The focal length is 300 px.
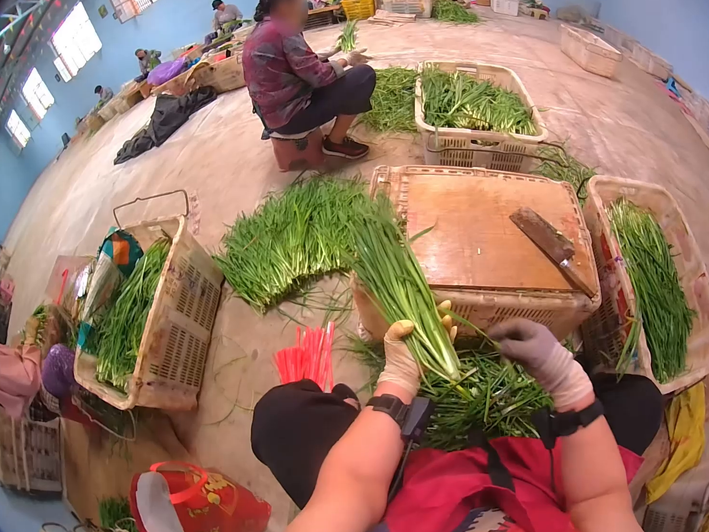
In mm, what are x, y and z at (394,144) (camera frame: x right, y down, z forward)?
(196, -611, 1391)

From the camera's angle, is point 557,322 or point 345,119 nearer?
point 557,322

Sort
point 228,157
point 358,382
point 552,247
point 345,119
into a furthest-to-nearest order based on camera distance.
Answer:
1. point 228,157
2. point 345,119
3. point 358,382
4. point 552,247

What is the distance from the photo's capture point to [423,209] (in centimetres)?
67.3

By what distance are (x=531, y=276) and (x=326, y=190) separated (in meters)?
0.951

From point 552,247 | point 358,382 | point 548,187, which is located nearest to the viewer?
point 552,247

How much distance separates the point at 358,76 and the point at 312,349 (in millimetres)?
1104

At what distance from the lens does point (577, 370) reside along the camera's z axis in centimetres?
30.3

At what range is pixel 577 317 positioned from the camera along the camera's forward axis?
1.797ft

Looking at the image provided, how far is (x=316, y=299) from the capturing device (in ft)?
3.418

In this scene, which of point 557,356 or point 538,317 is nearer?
point 557,356

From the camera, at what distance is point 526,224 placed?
0.603 meters

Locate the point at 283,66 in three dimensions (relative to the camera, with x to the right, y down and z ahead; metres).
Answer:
(-0.287, -0.790, 0.949)

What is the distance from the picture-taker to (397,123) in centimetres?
146.9

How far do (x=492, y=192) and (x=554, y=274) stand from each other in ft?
0.839

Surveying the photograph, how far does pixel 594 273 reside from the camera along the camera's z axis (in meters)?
0.527

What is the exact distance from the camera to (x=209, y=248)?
125.1 centimetres

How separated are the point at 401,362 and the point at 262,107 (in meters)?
1.127

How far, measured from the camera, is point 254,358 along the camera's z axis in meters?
0.982

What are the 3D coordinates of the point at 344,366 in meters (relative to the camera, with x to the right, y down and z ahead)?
(-0.034, 0.319, 0.897)

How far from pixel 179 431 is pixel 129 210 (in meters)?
1.406

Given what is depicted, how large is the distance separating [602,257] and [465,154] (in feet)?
1.927

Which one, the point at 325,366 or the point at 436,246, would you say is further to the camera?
the point at 325,366
